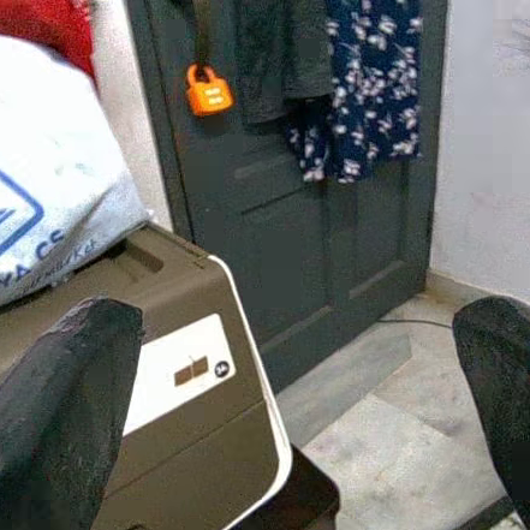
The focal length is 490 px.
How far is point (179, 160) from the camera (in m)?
0.828
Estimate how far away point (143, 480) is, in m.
0.327
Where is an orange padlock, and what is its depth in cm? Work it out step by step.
Location: (209, 96)
Edge pixels: (186, 93), (227, 83)
Apparent size = sqrt((227 - 186)**2 + (93 - 83)**2) = 42 px
Actual size ~ 6.9 cm
Depth = focal length * actual size / apparent size = 490 * 6.9 / 42 = 80.5 cm
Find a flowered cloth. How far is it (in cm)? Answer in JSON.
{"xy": [364, 125], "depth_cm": 91.6}
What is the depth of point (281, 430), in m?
0.397
